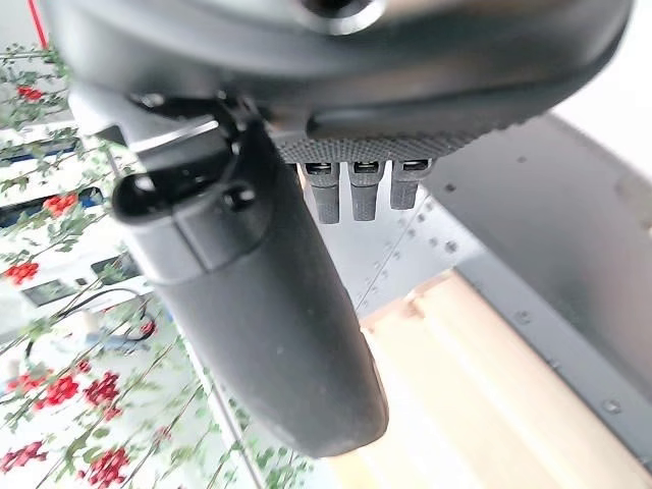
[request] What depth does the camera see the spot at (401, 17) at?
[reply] 3.7 centimetres, roughly.
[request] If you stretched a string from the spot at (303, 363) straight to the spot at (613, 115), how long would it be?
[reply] It comes to 62.2 centimetres.
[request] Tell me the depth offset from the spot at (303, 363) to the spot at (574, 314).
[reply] The gap is 21.0 centimetres.
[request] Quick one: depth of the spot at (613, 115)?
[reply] 44.5 centimetres.
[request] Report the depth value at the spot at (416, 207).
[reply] Maybe 32.9 centimetres.
